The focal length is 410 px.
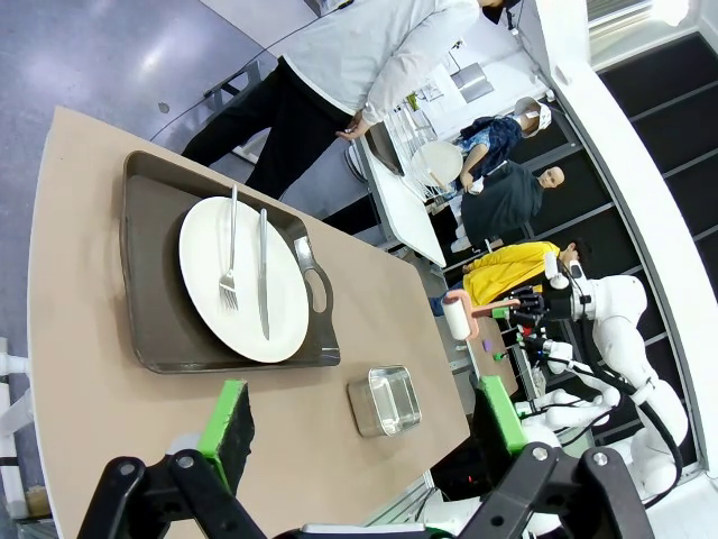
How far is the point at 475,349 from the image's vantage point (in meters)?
2.105

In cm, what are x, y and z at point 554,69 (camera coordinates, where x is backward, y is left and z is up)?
(-341.0, -198.4, 207.9)

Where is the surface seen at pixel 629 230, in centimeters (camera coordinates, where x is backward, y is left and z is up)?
(-324.8, -257.4, 42.4)

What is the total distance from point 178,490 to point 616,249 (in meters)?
4.115

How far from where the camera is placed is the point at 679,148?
294.7 centimetres

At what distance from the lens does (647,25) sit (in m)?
2.906

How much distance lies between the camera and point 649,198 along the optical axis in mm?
3097

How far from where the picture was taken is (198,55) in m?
2.184

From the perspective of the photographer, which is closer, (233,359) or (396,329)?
(233,359)

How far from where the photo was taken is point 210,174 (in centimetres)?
61.1

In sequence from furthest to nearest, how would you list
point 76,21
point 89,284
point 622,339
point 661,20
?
1. point 661,20
2. point 76,21
3. point 622,339
4. point 89,284

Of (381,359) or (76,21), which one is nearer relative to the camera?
(381,359)

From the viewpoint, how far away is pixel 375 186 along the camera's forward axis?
146.9 cm

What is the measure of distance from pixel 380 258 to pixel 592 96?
146.61 inches

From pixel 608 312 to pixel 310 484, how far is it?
659 millimetres

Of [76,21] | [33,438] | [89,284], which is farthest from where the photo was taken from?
[76,21]

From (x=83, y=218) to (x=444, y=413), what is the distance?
973mm

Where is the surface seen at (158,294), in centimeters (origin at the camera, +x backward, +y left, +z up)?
(-44.0, 23.4, -2.3)

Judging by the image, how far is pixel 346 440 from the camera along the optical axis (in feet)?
2.093

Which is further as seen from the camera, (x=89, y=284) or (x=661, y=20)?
(x=661, y=20)

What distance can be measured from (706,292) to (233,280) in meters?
4.009

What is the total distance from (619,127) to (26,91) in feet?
14.792

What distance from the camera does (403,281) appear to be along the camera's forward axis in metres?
1.194
